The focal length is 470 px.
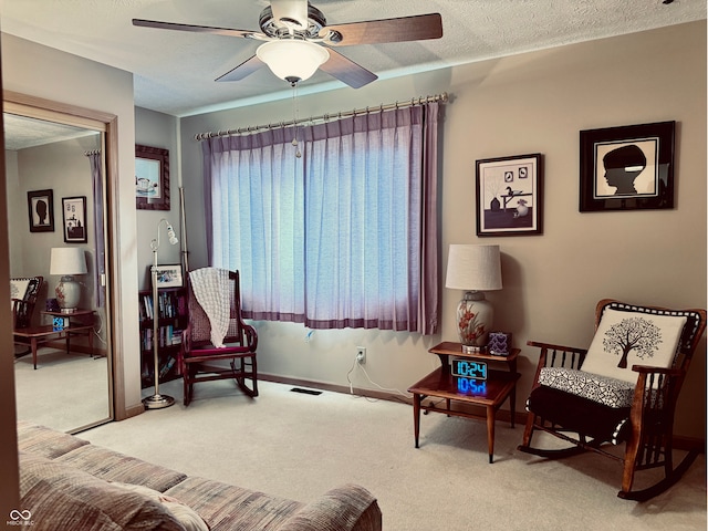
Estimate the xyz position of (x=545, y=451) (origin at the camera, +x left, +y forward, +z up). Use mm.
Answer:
(-1163, 2877, -1130)

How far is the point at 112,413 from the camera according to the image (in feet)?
11.6

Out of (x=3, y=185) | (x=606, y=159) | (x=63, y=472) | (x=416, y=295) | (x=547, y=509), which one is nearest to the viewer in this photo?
(x=3, y=185)

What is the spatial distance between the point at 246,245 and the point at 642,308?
10.5ft

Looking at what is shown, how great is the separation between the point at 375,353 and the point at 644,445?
6.58 feet

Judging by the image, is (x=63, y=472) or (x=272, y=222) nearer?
(x=63, y=472)

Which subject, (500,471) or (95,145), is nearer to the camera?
(500,471)

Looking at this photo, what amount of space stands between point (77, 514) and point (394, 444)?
2400 millimetres

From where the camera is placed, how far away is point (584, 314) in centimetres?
325

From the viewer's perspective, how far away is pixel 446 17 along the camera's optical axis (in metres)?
2.79

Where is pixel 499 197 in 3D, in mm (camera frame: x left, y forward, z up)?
(-1065, 3475, 498)

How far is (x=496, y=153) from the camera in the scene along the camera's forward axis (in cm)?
349

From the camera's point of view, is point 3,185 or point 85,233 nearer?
point 3,185

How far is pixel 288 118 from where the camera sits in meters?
4.26

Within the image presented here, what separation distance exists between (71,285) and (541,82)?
141 inches

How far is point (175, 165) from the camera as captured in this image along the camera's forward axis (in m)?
4.82

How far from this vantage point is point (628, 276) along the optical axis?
310 centimetres

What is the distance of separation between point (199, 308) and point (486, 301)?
2.44m

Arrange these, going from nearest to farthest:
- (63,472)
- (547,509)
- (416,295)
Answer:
1. (63,472)
2. (547,509)
3. (416,295)

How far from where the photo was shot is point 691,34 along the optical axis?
2.88 meters

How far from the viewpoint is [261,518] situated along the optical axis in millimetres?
1381

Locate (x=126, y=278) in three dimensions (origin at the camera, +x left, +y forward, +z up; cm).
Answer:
(173, 362, -10)

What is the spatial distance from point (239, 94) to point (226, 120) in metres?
0.46
